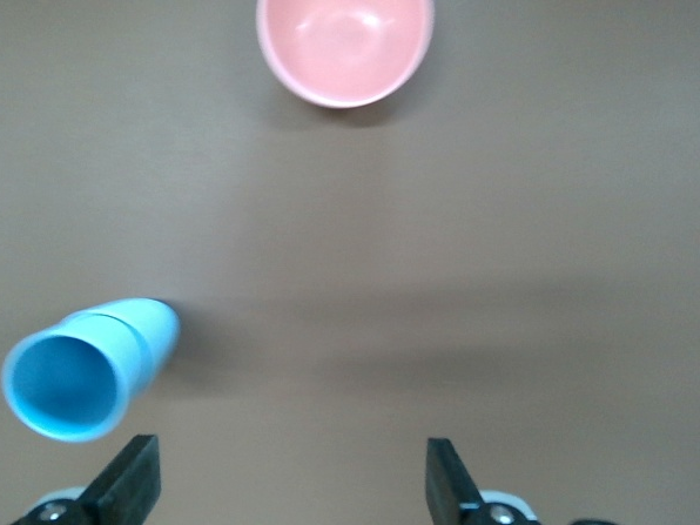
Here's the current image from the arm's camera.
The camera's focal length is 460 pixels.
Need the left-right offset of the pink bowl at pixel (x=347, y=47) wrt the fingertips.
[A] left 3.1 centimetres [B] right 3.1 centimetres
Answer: [B]
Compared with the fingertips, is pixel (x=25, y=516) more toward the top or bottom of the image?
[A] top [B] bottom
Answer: [B]
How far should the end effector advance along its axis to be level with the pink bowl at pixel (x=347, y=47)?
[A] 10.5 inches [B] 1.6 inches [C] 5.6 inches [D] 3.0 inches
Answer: [A]
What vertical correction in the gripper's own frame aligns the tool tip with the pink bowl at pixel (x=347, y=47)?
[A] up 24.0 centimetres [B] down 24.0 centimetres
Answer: [A]
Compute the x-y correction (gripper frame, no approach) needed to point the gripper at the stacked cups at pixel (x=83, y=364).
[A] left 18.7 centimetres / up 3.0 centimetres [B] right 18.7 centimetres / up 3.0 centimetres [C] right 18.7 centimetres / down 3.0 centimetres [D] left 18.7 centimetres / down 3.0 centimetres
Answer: [D]
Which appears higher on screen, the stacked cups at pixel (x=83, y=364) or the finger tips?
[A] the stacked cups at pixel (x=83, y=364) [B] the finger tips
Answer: [A]
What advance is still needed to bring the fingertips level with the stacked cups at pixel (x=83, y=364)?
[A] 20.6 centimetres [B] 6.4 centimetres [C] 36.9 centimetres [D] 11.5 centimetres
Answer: [A]
